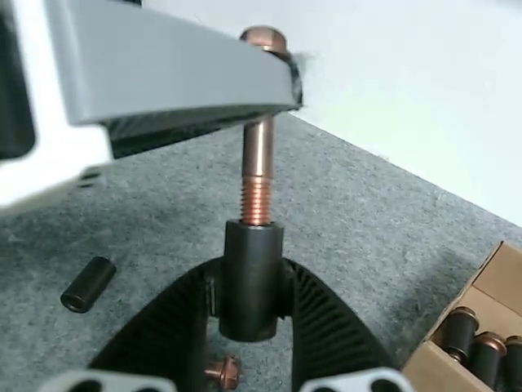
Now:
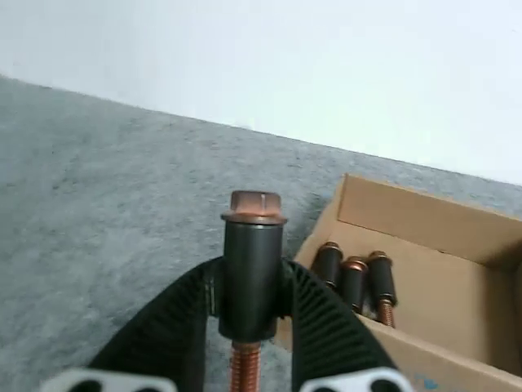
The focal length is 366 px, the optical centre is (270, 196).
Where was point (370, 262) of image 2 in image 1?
[508, 345]
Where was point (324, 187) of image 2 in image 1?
[459, 244]
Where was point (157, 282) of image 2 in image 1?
hidden
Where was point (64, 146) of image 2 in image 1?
[220, 131]
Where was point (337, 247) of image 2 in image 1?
[473, 315]
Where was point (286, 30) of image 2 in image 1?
[465, 75]
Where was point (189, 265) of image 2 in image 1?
hidden
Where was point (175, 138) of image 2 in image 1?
[316, 150]
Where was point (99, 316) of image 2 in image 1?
hidden
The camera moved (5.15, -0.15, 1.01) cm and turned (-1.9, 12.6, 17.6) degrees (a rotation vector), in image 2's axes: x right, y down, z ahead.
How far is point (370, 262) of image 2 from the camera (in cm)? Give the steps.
Same point in image 1: (508, 345)
Lens distortion: small
Corrected for the turn = (508, 345) rotated by (1.9, -12.6, -17.6) degrees = (432, 258)
Shift in x = 432 - 370 = 62 px
Pixels from centre = 432 - 270 = 162 px
Depth = (focal length × move right - pixels from centre × move ahead) / shift = (366 × 5.15 - 162 × 1.01) / 62 = (1884.9 - 163.62) / 62 = 1721.28 / 62 = 27.8 cm
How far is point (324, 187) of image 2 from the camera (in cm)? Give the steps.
Same point in image 1: (459, 244)
Lens distortion: small
Corrected for the turn = (459, 244) rotated by (1.9, -12.6, -17.6) degrees = (370, 186)
Shift in x = 370 - 324 = 46 px
Pixels from centre = 370 - 270 = 100 px
Depth = (focal length × move right - pixels from centre × move ahead) / shift = (366 × 5.15 - 100 × 1.01) / 46 = (1884.9 - 101) / 46 = 1783.9 / 46 = 38.8 cm
